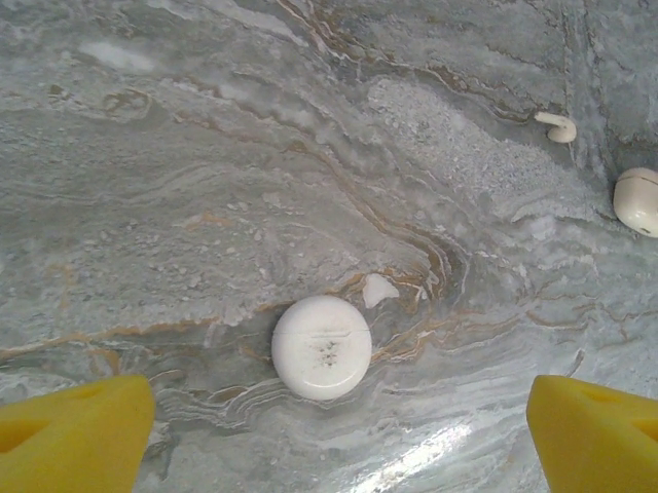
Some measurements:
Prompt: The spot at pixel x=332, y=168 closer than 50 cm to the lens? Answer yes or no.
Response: Yes

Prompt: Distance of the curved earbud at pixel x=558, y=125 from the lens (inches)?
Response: 11

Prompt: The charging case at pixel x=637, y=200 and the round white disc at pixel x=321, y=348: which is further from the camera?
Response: charging case

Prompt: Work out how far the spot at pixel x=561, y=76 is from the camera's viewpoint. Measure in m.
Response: 0.30

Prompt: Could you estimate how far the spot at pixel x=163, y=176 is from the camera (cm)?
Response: 20

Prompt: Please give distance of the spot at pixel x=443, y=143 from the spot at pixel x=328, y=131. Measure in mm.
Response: 77

